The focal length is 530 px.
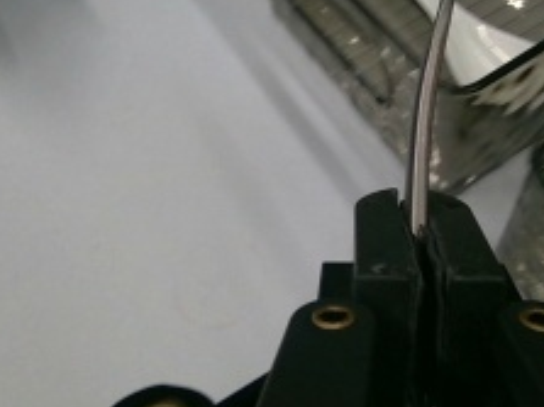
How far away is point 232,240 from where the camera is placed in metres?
0.235

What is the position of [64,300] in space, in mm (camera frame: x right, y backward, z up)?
(-86, -241, -41)

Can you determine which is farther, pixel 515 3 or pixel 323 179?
pixel 515 3

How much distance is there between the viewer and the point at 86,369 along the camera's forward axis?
0.738 feet

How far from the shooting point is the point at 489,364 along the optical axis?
0.070 m

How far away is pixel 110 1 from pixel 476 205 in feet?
0.781

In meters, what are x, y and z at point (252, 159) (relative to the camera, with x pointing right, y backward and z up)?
(-0.008, -0.251, 0.021)

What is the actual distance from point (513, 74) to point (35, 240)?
0.706 feet

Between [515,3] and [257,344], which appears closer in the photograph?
[257,344]

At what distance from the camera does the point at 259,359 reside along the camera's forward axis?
8.24 inches

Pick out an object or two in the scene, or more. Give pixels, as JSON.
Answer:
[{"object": "metal utensil", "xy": [428, 84]}]

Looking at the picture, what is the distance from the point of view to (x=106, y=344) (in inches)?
8.96

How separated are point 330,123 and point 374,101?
3.5 cm

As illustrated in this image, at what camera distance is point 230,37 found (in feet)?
0.944

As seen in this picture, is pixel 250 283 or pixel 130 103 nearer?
pixel 250 283

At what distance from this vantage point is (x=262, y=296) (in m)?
0.221

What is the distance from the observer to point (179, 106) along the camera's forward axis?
0.900ft

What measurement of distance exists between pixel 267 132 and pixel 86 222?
91mm
